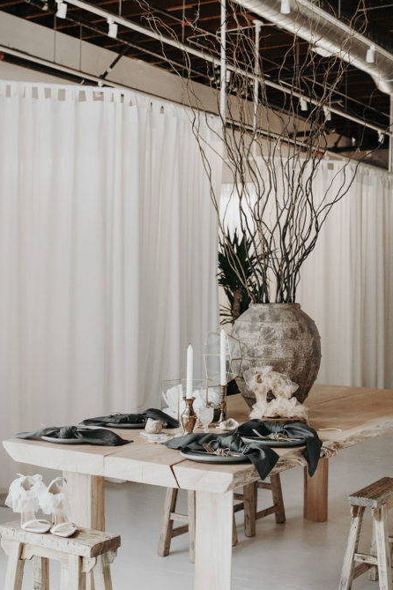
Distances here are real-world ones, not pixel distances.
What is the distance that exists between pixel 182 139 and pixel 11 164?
47.4 inches

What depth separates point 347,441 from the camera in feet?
10.5

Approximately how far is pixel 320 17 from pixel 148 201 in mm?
1744

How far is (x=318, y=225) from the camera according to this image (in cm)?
363

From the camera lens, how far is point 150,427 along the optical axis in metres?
3.16

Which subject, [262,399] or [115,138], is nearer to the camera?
[262,399]

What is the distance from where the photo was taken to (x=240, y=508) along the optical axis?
4.37 meters

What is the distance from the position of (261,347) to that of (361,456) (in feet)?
10.5

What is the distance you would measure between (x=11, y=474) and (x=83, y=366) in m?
0.75

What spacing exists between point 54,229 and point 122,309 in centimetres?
65

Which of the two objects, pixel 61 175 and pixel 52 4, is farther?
pixel 52 4

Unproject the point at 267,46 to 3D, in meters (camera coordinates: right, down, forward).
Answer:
(0.71, -2.49, 8.54)

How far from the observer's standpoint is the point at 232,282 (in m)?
7.31

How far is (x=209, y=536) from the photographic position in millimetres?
2777

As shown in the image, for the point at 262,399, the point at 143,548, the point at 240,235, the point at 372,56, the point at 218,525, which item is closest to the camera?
the point at 218,525

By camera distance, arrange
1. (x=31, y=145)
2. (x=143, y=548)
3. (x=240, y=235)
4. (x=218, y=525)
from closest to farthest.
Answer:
(x=218, y=525)
(x=143, y=548)
(x=31, y=145)
(x=240, y=235)

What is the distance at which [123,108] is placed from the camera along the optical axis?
5414 mm

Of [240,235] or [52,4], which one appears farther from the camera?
[240,235]

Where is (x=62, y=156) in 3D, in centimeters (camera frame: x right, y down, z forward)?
(-82, -85, 529)

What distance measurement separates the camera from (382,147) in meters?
12.3

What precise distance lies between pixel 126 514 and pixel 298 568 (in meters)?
1.22

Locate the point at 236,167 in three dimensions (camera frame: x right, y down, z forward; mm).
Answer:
(175, -557, 3731)

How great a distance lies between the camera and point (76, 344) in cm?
529
